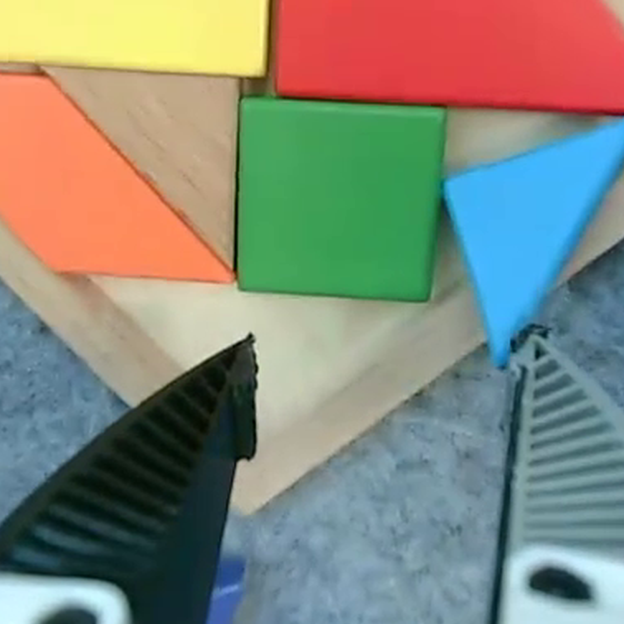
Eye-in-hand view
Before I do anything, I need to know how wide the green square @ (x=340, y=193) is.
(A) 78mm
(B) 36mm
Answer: (B)
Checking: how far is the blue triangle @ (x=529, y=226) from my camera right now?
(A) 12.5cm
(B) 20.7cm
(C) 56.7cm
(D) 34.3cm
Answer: (A)
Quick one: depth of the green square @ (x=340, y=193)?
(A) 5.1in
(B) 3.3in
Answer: (A)
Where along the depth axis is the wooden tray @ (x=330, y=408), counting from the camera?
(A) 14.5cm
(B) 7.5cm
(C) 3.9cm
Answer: (A)
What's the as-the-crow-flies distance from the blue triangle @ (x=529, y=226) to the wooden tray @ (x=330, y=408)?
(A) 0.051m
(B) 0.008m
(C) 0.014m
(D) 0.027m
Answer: (A)
